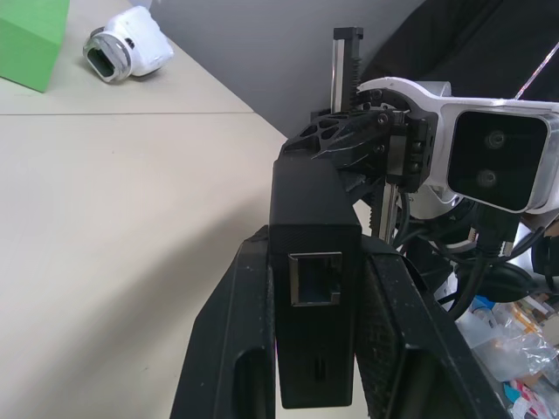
To pick up the empty square socket, how wide is it across? Report lengths in centimetres.
1.1
Tell me the distance from the camera to the empty square socket. Report lengths in centimetres.
7.4
